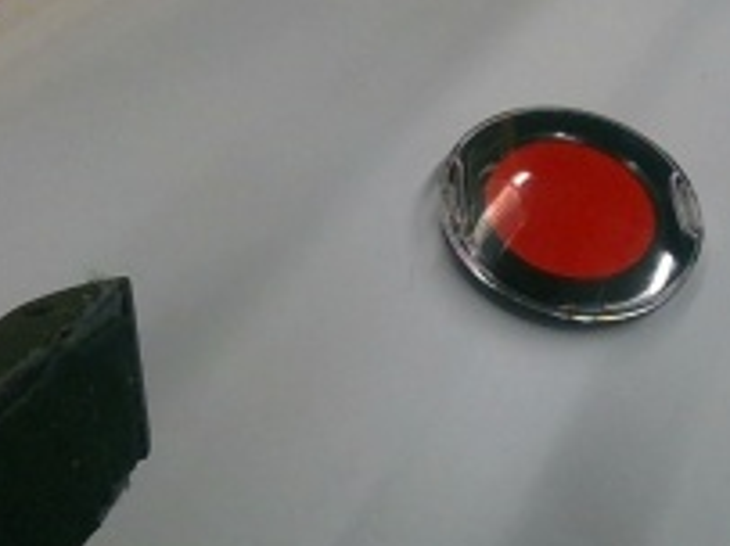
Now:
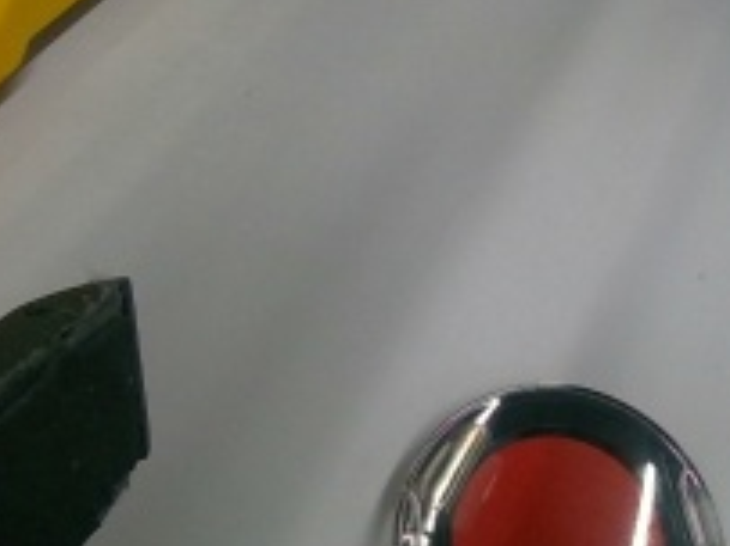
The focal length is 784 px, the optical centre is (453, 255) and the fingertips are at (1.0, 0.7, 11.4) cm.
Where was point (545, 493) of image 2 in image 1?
[563, 175]
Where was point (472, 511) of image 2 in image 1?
[505, 182]
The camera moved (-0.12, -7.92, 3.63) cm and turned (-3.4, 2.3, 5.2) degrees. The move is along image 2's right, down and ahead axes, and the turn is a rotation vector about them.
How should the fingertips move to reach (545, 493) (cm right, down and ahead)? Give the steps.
Match in image 1: (563, 175)
Lens distortion: small
Without the rotation = (563, 175) rotated by (3.4, -2.3, -5.2) degrees = (522, 120)
Disparity in y = 120 - 493 = -373 px
Pixels from centre = 120 - 255 = -135 px
Depth = (focal length · move down - pixels from centre · move ahead) / disparity = (784 · (-7.92) - (-135) · 3.63) / (-373) = (-6209.28 - (-490.05)) / (-373) = -5719.23 / (-373) = 15.3 cm
Right of the camera = (x - centre x) · depth / focal length = (545 - 453) · 15.3 / 784 = 1.8 cm
Down from the camera = (y - centre y) · depth / focal length = (493 - 255) · 15.3 / 784 = 4.6 cm
From the fingertips = (right, down, depth) - fingertips = (1.8, 4.6, 15.3) - (1.0, 0.7, 11.4) = (0.8, 3.9, 3.9) cm
Between the fingers? no
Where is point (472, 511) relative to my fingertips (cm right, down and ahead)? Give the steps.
Match in image 1: (505, 182)
Lens distortion: small
Without the rotation = (505, 182) rotated by (3.4, -2.3, -5.2) degrees = (465, 132)
Disparity in y = 132 - 511 = -379 px
Pixels from centre = 132 - 255 = -123 px
Depth = (focal length · move down - pixels from centre · move ahead) / disparity = (784 · (-7.92) - (-123) · 3.63) / (-379) = (-6209.28 - (-446.49)) / (-379) = -5762.79 / (-379) = 15.2 cm
Right of the camera = (x - centre x) · depth / focal length = (472 - 453) · 15.2 / 784 = 0.4 cm
Down from the camera = (y - centre y) · depth / focal length = (511 - 255) · 15.2 / 784 = 5.0 cm
From the fingertips = (right, down, depth) - fingertips = (0.4, 5.0, 15.2) - (1.0, 0.7, 11.4) = (-0.6, 4.3, 3.8) cm
Between the fingers? no
